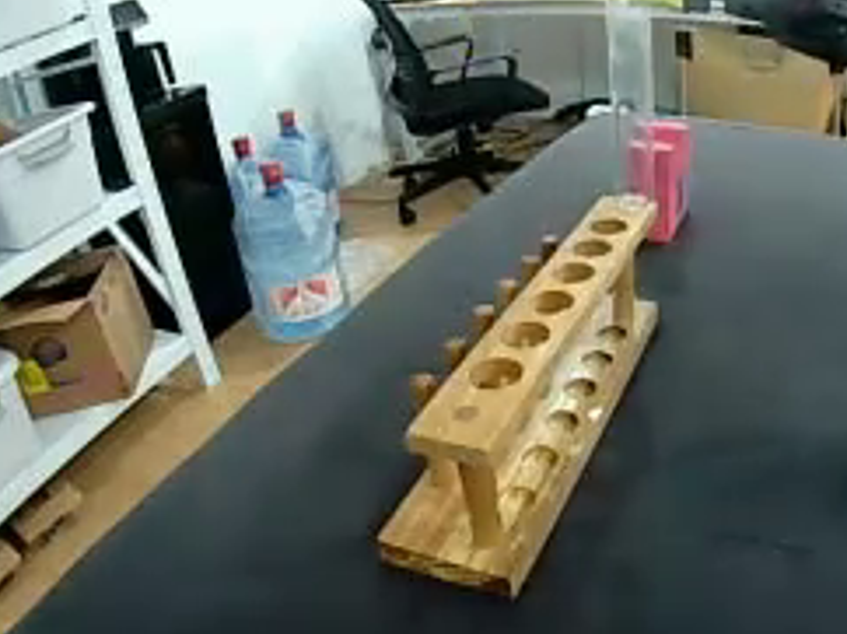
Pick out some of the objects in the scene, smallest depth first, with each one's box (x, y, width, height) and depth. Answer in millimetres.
wooden test tube rack: [378, 196, 280, 403], 285 mm
cardboard box: [682, 28, 158, 105], 1732 mm
large blue water bottle: [238, 161, 108, 182], 1808 mm
large blue water bottle: [273, 109, 67, 112], 2239 mm

